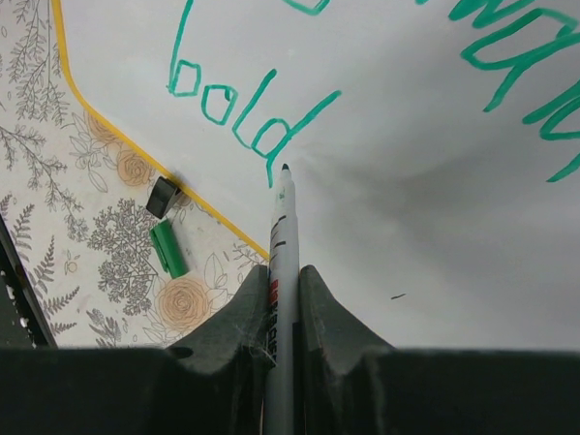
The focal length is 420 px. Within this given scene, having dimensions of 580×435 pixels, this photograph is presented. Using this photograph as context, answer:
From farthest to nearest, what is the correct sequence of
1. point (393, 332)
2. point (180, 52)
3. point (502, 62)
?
1. point (393, 332)
2. point (180, 52)
3. point (502, 62)

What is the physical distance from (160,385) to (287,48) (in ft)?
0.505

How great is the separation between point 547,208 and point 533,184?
0.034 ft

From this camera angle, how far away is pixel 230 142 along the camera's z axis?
0.724ft

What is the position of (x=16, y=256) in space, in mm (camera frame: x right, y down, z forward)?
(-211, 30, 319)

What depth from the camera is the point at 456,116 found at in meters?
0.143

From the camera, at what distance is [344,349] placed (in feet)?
0.251

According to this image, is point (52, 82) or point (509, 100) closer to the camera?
point (509, 100)

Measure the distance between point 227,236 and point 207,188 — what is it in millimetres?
50

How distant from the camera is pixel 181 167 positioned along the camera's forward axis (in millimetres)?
262

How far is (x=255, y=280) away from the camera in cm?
12.3

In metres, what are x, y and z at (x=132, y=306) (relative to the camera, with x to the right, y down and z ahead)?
(-0.118, 0.066, 0.310)

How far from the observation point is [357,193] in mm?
191

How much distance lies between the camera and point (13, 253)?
0.319 meters

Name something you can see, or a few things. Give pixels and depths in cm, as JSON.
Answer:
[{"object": "white marker", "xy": [283, 237], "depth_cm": 14.4}]

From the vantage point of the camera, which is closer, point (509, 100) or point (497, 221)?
point (509, 100)

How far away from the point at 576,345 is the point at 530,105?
0.346 feet

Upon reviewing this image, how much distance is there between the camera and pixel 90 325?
1.030 feet
